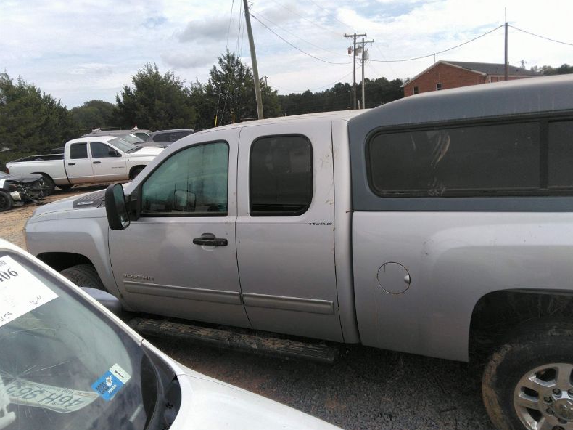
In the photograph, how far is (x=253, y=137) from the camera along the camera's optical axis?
292cm

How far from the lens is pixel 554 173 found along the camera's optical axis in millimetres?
2023

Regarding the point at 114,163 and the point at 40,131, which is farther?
the point at 40,131

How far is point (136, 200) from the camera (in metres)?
3.36

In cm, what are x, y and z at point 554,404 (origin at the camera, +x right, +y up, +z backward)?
(136, -96, -202)

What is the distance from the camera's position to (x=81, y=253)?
3654 millimetres

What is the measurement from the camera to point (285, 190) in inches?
108

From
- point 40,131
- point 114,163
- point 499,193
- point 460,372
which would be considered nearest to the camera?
point 499,193

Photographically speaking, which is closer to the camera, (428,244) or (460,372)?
(428,244)

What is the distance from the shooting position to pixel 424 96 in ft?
7.88

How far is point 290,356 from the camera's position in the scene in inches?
107

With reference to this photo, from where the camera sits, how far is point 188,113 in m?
44.5

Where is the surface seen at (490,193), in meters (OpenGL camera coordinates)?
(1.09, 0.11, -2.14)

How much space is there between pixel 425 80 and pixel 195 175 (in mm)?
66896

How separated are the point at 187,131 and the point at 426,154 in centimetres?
1820

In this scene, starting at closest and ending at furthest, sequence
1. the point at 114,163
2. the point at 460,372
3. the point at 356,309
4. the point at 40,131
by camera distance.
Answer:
the point at 356,309 < the point at 460,372 < the point at 114,163 < the point at 40,131

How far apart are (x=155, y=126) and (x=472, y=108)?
4434 centimetres

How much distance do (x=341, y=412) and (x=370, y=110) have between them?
1998 millimetres

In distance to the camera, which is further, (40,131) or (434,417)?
(40,131)

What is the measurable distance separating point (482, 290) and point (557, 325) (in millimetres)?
389

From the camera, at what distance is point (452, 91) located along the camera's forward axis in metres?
2.33

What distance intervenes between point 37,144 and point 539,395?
3448 cm

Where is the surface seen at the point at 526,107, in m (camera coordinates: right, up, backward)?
(1.24, 0.55, -2.06)
